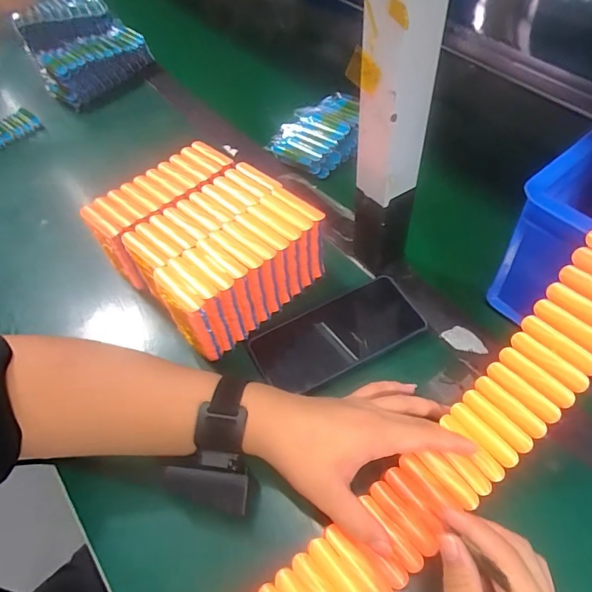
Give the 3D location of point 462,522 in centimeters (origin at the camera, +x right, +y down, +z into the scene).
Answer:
(10.5, 14.2, 26.9)

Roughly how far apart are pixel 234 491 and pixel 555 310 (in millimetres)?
286

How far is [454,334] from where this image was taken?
17.45 inches

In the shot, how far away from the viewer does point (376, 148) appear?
1.275 ft

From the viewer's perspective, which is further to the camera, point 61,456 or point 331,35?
point 331,35

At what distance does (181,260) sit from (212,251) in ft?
0.093

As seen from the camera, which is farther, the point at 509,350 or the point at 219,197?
the point at 219,197

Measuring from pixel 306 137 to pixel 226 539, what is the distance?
1.656 ft

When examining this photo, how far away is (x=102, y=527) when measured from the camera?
0.359m

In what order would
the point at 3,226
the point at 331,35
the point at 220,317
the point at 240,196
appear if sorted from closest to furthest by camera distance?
the point at 220,317
the point at 240,196
the point at 3,226
the point at 331,35

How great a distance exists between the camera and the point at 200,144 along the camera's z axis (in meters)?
0.532

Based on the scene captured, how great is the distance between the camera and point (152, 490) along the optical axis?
0.374 m

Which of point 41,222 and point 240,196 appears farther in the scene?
point 41,222

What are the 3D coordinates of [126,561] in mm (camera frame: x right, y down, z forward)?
(-130, 205, 347)

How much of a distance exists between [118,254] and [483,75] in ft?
2.200

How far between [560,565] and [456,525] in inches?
4.80

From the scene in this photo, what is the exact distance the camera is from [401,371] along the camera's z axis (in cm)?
42.2

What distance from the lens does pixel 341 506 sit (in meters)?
0.318

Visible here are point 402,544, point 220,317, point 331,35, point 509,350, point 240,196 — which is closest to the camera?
point 402,544

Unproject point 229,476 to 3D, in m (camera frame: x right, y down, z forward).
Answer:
(-0.051, 0.140, 0.346)

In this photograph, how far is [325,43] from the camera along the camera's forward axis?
1.129 m

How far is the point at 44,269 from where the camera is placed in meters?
0.565

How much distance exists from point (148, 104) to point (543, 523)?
76.9 cm
